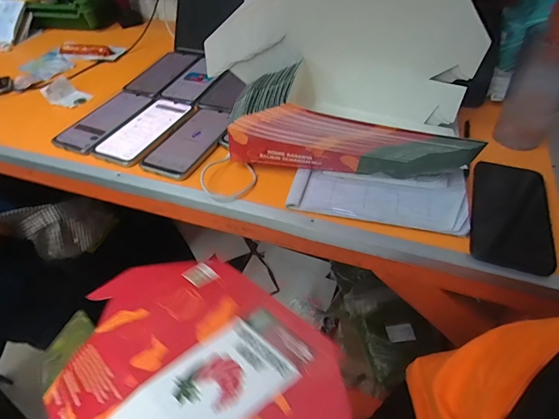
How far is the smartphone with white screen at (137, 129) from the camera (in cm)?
59.8
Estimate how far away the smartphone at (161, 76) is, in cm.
74.4
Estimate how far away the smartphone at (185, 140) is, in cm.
56.5
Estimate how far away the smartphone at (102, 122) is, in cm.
62.3
